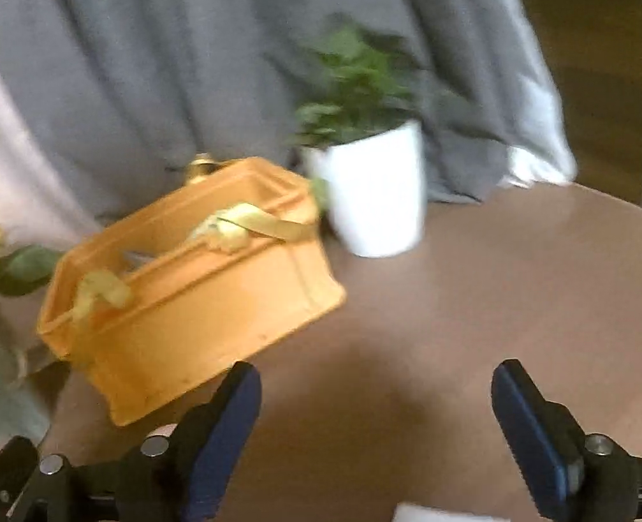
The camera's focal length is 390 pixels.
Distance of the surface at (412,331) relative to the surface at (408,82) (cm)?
They're about 34.4 centimeters apart.

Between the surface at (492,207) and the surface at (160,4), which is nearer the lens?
The surface at (160,4), by the look of it.

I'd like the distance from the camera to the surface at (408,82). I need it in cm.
Somewhere near 49.6 centimeters.

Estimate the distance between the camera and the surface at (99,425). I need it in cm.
Approximately 36.6 centimeters.

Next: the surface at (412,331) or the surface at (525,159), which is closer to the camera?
The closer one is the surface at (412,331).

